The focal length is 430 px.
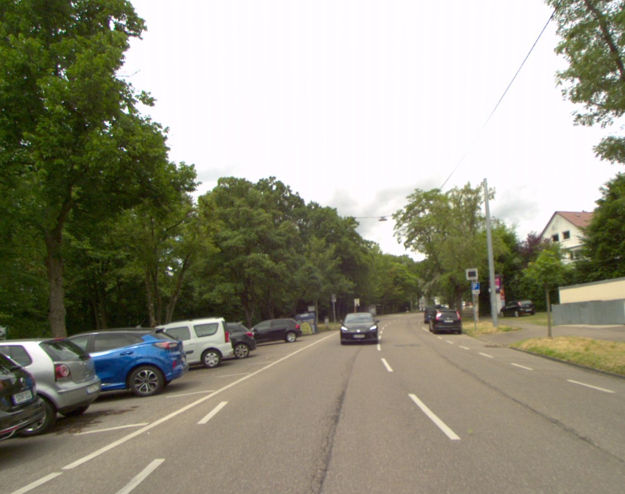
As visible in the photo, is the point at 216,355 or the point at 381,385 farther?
the point at 216,355

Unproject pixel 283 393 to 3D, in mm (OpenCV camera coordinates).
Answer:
(-592, 3107, 8872)

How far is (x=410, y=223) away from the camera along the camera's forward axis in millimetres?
42365

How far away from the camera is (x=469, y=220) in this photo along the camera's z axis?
3179 centimetres

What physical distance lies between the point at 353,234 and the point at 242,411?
57.8 meters

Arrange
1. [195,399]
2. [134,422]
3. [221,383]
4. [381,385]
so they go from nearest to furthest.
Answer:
[134,422] → [195,399] → [381,385] → [221,383]

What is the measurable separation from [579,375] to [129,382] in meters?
10.4

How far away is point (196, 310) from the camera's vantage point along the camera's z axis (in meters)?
49.0

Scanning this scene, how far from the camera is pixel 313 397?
8.40 metres

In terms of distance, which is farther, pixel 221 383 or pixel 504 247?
pixel 504 247

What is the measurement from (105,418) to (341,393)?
4414 mm

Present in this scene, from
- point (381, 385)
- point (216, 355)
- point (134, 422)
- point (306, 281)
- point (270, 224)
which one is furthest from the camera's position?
point (306, 281)

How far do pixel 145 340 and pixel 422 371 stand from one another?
691cm

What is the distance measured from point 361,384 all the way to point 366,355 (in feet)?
20.7

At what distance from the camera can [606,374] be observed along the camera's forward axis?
916cm

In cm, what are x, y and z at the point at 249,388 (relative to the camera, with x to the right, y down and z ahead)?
(-140, 323, 956)

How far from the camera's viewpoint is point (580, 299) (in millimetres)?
23500

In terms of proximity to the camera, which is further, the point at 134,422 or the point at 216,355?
the point at 216,355

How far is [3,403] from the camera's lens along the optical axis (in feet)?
16.3

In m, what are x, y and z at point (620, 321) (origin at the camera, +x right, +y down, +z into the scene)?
(15.31, 3.61, 19.98)

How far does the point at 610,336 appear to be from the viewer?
1616 centimetres

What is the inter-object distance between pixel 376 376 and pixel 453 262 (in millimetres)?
21875

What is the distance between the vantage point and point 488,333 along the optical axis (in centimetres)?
2340
